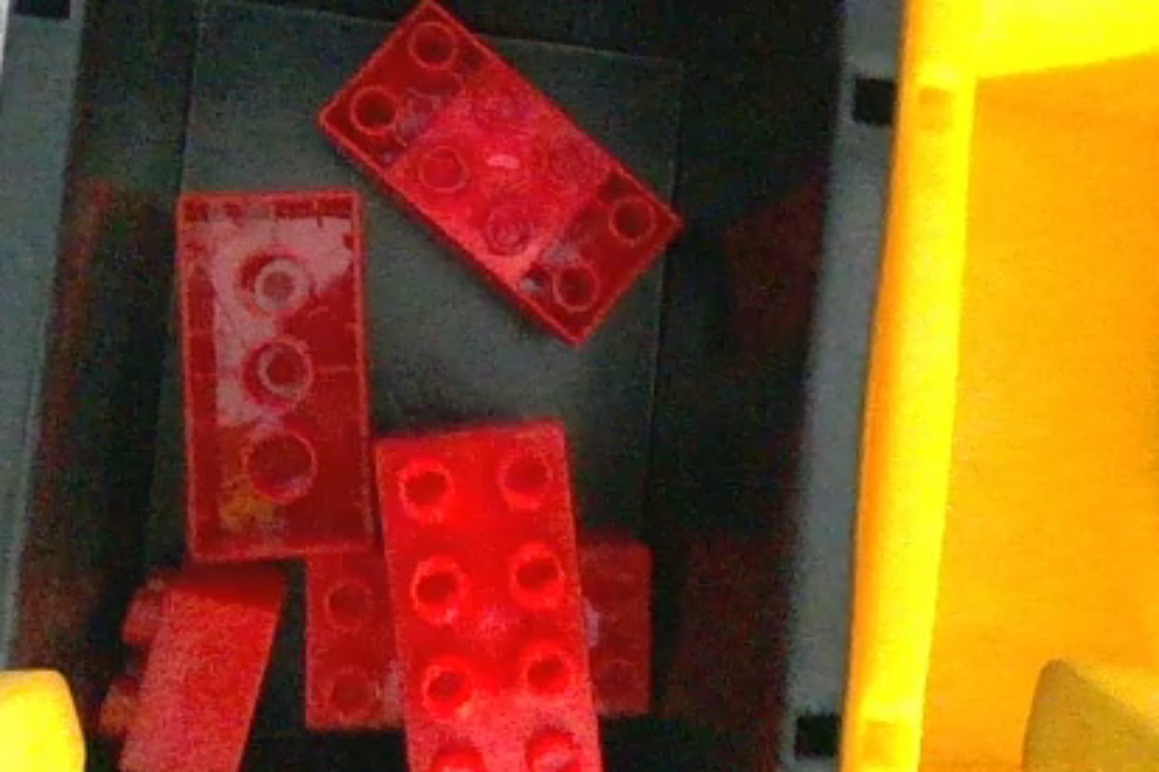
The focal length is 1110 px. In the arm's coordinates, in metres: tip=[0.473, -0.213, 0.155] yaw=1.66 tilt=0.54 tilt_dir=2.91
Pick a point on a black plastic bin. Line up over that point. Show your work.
Black plastic bin: at (43, 203)
Going straight down, the gripper lands at: (449, 569)
Offset right in the picture: about -0.055 m
Offset up in the picture: about 0.052 m
Picture right, in the arm's axes = (cos(yaw), sin(yaw)) = (cos(1.66), sin(1.66)) = (-0.089, 0.996)
Picture up, in the arm's axes = (-sin(yaw), cos(yaw)) = (-0.996, -0.089)
Move = offset right * picture right + offset up * picture up = -0.055 * (-0.089, 0.996) + 0.052 * (-0.996, -0.089) = (-0.047, -0.059) m
Goal = tip + move = (0.473, -0.213) + (-0.047, -0.059) = (0.426, -0.272) m
Length of the move = sqrt((-0.047)^2 + (-0.059)^2) = 0.075 m
Lined up already (within 0.02 m)? 0.075 >= 0.02, so no
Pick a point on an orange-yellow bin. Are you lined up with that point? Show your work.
Orange-yellow bin: at (1025, 343)
Going straight down, the gripper lands at: (449, 569)
Offset right in the picture: about 0.130 m
Offset up in the picture: about 0.039 m
Picture right, in the arm's axes = (cos(yaw), sin(yaw)) = (cos(1.66), sin(1.66)) = (-0.089, 0.996)
Picture up, in the arm's axes = (-sin(yaw), cos(yaw)) = (-0.996, -0.089)
Move = offset right * picture right + offset up * picture up = 0.130 * (-0.089, 0.996) + 0.039 * (-0.996, -0.089) = (-0.050, 0.126) m
Goal = tip + move = (0.473, -0.213) + (-0.050, 0.126) = (0.423, -0.087) m
Length of the move = sqrt((-0.050)^2 + 0.126^2) = 0.136 m
Lined up (within 0.02 m)? 0.136 >= 0.02, so no
